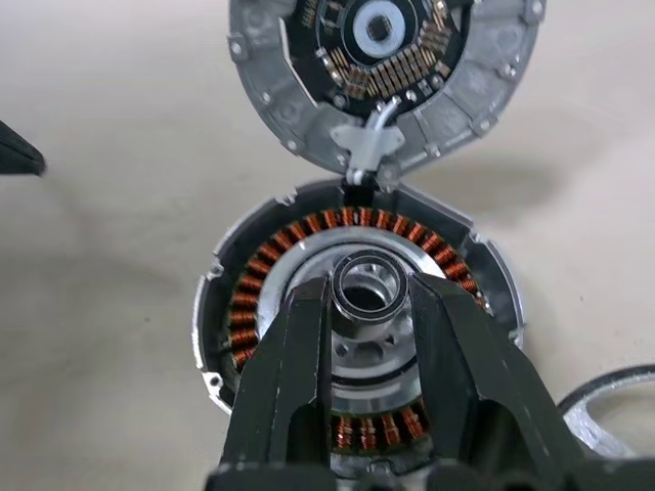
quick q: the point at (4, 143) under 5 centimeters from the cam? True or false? False.
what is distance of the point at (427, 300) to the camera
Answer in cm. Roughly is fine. 9 centimeters from the camera.
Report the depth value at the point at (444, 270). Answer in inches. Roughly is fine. 5 inches.
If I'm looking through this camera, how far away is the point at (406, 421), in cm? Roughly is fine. 10 centimeters.
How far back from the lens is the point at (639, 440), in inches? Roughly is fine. Approximately 5 inches.
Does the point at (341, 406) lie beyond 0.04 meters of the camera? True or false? True.
